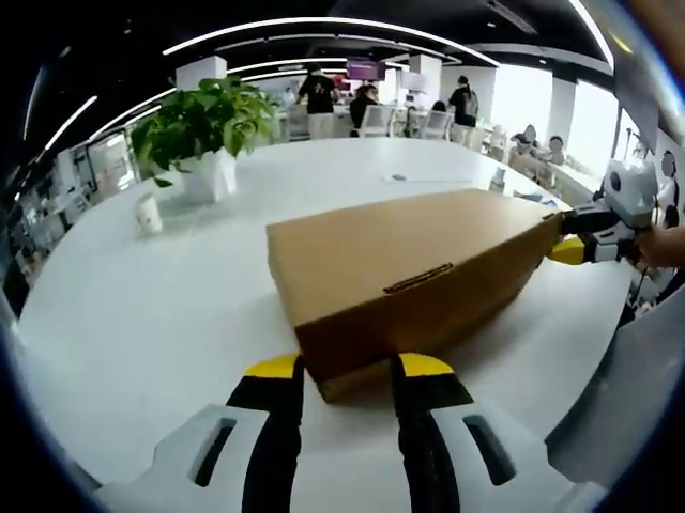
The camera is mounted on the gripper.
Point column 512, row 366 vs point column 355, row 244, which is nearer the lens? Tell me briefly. Point column 355, row 244 is closer.
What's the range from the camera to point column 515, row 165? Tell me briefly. I'd say 2877 millimeters.
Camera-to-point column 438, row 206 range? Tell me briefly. Around 188 millimeters.
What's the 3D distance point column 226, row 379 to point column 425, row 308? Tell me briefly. Best guess: 197 millimeters.
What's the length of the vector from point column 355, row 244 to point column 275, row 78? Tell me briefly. I get 7058 millimeters.
